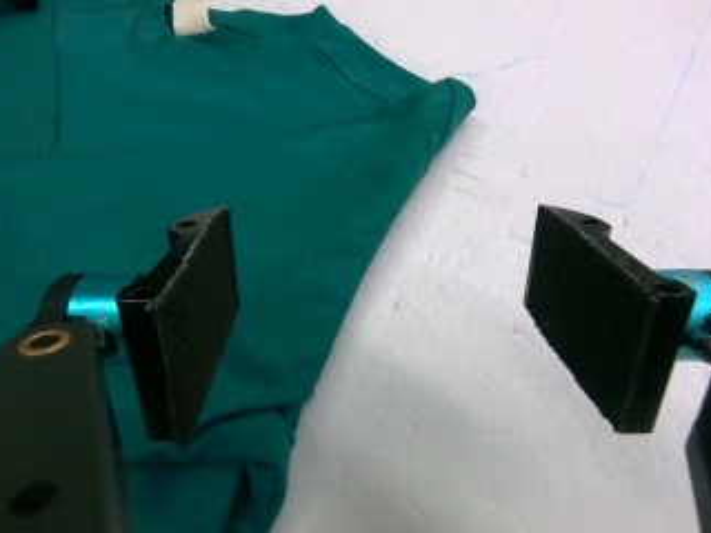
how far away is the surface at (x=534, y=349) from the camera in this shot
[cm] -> 14.9 cm.
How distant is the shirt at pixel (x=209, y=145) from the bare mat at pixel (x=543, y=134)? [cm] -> Somewhere around 14.6 cm.
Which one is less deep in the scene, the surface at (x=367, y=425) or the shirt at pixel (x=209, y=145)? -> The surface at (x=367, y=425).
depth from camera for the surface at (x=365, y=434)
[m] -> I'd estimate 0.135 m.
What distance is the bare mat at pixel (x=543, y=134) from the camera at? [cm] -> That's 21.0 cm.
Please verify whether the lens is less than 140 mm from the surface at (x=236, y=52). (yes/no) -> no
